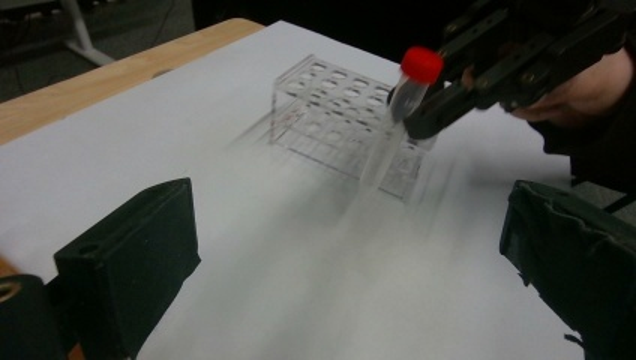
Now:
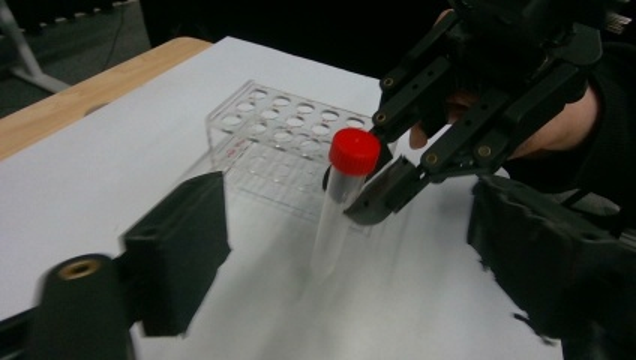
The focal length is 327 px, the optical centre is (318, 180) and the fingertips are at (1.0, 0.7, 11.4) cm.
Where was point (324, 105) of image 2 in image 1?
[377, 83]
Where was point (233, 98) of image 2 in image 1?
[296, 67]
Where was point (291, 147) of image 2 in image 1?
[348, 112]
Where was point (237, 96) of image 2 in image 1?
[300, 67]
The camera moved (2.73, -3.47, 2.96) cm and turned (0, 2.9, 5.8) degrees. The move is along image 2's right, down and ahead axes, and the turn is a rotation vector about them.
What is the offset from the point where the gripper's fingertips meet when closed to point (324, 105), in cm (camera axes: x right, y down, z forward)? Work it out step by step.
Match in image 1: (377, 83)
Lens distortion: small
With the camera's turn undone = (377, 83) rotated by (0, -2.9, -5.8) degrees = (350, 79)
Shift in x = 350 - 324 = 26 px
Pixels from centre = 350 - 318 = 32 px
Depth = (focal length * move right - pixels from centre * move ahead) / shift = (327 * 2.73 - 32 * 2.96) / 26 = (892.71 - 94.72) / 26 = 797.99 / 26 = 30.7 cm
Right of the camera = (x - centre x) * depth / focal length = (324 - 318) * 30.7 / 327 = 0.6 cm
Down from the camera = (y - centre y) * depth / focal length = (105 - 180) * 30.7 / 327 = -7.0 cm
Offset = (right, down, depth) - fingertips = (0.6, -7.0, 30.7) - (1.0, 0.7, 11.4) = (-0.4, -7.7, 19.3) cm
Would the fingertips close on that exact spot? no
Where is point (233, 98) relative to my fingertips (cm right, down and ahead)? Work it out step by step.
Match in image 1: (296, 67)
Lens distortion: small
With the camera's turn undone = (296, 67) rotated by (0, -2.9, -5.8) degrees = (268, 70)
Shift in x = 268 - 233 = 35 px
Pixels from centre = 268 - 318 = -50 px
Depth = (focal length * move right - pixels from centre * move ahead) / shift = (327 * 2.73 - (-50) * 2.96) / 35 = (892.71 - (-148)) / 35 = 1040.71 / 35 = 29.7 cm
Right of the camera = (x - centre x) * depth / focal length = (233 - 318) * 29.7 / 327 = -7.7 cm
Down from the camera = (y - centre y) * depth / focal length = (98 - 180) * 29.7 / 327 = -7.4 cm
Offset = (right, down, depth) - fingertips = (-7.7, -7.4, 29.7) - (1.0, 0.7, 11.4) = (-8.7, -8.1, 18.3) cm
Would the fingertips close on that exact spot? no
